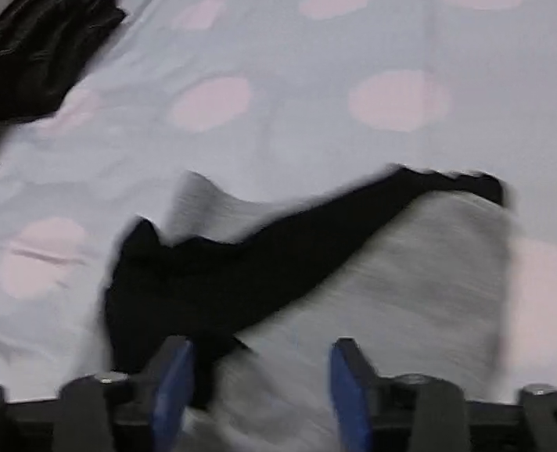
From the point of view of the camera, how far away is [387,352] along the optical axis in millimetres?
188

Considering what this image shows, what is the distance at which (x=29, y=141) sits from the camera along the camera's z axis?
1.442ft

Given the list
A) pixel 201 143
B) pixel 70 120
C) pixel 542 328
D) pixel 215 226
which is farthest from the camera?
pixel 70 120

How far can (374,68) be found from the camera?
349mm

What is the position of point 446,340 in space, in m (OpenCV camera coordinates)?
(0.057, 0.039, 0.188)

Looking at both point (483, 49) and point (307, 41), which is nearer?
point (483, 49)

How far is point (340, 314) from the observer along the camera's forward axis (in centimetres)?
20.2

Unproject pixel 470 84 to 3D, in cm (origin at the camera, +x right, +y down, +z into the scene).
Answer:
(10.8, -7.9, 30.8)

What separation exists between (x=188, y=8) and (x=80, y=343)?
34.9 cm

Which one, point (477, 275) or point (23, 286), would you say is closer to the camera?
point (477, 275)

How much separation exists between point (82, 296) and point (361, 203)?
0.155 m

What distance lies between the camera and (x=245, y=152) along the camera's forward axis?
33.4 cm

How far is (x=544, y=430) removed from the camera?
7.4 centimetres

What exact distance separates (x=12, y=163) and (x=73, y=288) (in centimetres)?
17.6

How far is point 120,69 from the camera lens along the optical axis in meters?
0.464

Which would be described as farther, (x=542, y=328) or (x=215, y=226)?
(x=215, y=226)

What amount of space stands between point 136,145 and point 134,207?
0.061 metres

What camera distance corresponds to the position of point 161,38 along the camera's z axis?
0.481 meters

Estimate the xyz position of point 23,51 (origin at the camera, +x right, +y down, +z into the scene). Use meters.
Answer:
(-0.227, -0.155, 0.466)

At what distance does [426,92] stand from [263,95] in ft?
0.349

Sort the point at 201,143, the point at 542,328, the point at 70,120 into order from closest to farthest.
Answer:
the point at 542,328
the point at 201,143
the point at 70,120

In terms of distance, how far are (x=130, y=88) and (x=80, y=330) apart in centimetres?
22.2

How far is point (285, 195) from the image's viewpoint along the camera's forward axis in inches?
11.78
